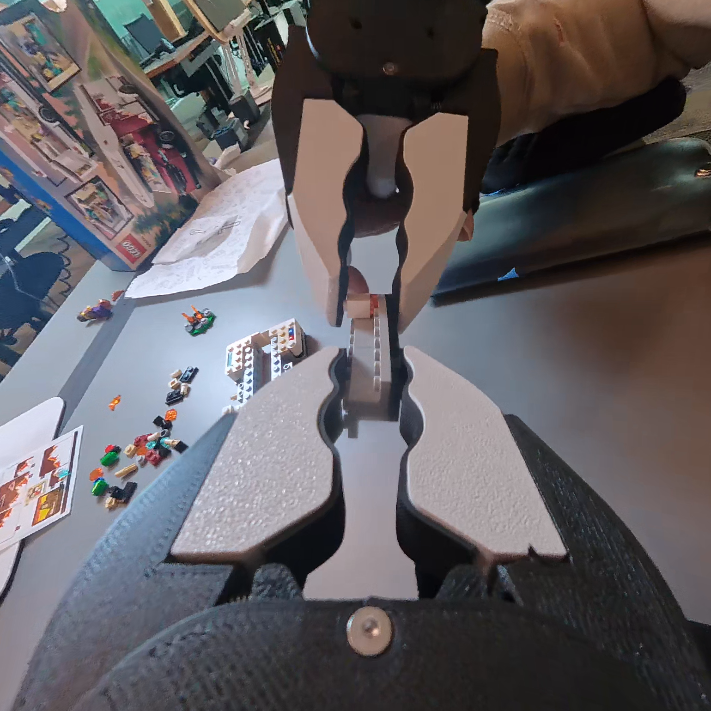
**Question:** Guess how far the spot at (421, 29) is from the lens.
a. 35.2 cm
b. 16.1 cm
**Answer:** b

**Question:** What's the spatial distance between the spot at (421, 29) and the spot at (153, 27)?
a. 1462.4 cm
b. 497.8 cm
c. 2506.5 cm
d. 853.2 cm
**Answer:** b

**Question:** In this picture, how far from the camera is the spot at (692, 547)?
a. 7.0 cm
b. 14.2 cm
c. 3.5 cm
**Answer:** b

